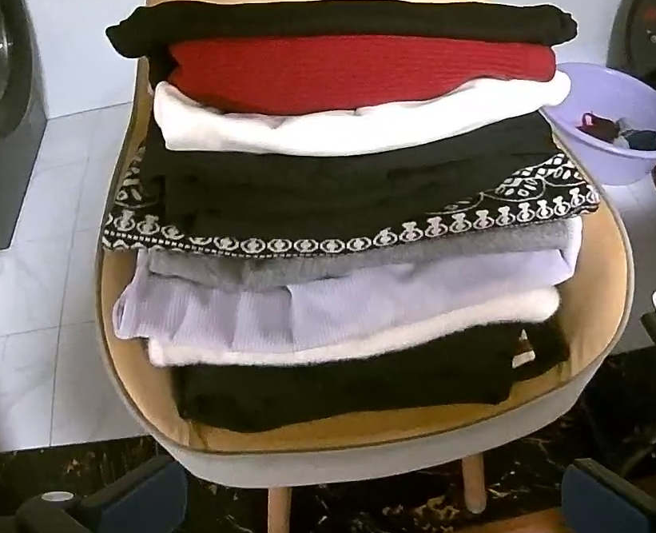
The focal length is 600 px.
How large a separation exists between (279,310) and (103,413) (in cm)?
71.9

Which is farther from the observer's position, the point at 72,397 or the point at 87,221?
the point at 87,221

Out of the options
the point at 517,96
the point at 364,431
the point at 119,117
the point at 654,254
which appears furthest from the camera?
the point at 119,117

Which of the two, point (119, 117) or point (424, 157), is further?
point (119, 117)

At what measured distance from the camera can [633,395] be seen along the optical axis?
3.549 feet

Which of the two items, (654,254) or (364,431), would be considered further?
(654,254)

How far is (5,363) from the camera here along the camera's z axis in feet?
3.812

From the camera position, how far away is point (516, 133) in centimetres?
54.2

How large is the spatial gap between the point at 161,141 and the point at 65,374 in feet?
2.738

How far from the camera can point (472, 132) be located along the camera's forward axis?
0.527 metres

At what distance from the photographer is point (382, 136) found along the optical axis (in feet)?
1.641

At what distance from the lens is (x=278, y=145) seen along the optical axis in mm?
485

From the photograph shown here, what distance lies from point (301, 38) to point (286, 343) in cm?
26.6

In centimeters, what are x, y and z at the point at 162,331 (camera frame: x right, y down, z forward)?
(-14.4, 5.4, 50.3)

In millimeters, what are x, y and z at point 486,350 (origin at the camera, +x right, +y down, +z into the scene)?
(161, 85, 593)

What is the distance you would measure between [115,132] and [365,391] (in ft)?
4.623

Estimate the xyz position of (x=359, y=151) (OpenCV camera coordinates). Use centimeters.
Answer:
(2.6, -9.8, 50.2)

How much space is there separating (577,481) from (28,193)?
1688 mm

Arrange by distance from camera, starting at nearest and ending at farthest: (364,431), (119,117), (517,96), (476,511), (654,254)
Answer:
(517,96)
(364,431)
(476,511)
(654,254)
(119,117)

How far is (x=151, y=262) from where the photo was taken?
1.631 ft

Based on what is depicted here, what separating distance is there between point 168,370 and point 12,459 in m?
0.715

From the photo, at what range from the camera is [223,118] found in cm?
47.3

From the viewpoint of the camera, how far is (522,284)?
57.0 cm
